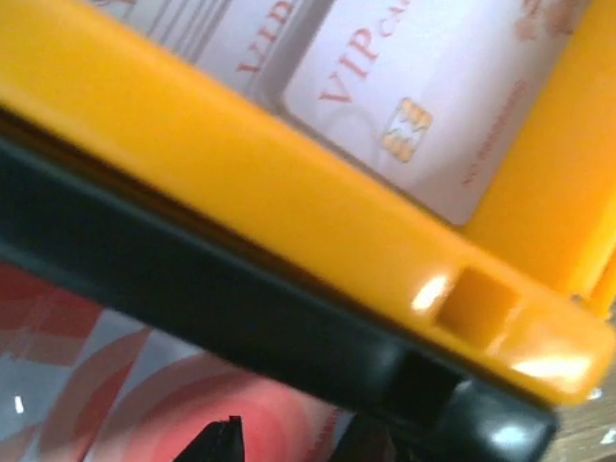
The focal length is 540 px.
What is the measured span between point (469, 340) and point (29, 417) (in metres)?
0.084

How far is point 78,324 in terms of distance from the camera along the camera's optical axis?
97 millimetres

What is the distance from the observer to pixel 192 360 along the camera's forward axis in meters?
0.102

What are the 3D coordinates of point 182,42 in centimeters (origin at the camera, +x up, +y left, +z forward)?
(3.3, 2.2, 9.7)

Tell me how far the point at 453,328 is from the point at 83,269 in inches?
1.42

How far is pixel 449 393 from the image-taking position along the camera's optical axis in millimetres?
52

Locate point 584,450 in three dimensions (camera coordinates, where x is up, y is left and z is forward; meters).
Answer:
(-0.064, -0.081, 0.151)

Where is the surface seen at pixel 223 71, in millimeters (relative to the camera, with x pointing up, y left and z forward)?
(29, 15, 98)

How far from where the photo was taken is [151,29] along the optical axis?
96 millimetres

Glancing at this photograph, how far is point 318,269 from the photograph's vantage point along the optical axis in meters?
0.050

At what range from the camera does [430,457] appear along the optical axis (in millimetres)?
74

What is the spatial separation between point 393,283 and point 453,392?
0.042 ft

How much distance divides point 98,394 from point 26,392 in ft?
0.041

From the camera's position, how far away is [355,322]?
4.9cm

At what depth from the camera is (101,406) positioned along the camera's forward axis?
9.9cm

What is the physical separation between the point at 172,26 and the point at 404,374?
7.5 centimetres

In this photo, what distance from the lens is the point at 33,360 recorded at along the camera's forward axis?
0.096 meters
